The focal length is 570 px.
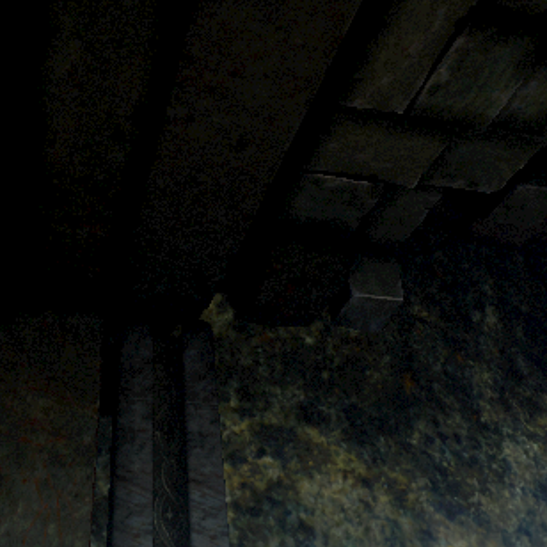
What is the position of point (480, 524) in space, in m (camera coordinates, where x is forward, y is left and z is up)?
(3.02, -0.95, -1.20)

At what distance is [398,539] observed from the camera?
2815 mm

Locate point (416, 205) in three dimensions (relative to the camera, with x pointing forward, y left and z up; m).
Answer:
(3.06, -0.69, 0.36)

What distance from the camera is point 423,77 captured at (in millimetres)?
2294

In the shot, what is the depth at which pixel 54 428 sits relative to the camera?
2388mm

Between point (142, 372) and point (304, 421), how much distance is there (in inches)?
34.3

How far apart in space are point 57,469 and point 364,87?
1.99 metres

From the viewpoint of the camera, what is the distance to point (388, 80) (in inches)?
89.6

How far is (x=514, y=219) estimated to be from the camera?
3669mm

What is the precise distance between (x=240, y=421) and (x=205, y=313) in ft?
1.91

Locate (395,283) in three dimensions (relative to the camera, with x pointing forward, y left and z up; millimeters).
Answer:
(3198, -609, -42)

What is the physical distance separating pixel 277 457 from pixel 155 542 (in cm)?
74

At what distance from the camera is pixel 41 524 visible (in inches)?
85.1

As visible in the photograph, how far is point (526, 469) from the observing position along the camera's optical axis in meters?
3.35

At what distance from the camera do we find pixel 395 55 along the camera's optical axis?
7.16 feet

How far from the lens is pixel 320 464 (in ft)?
9.54
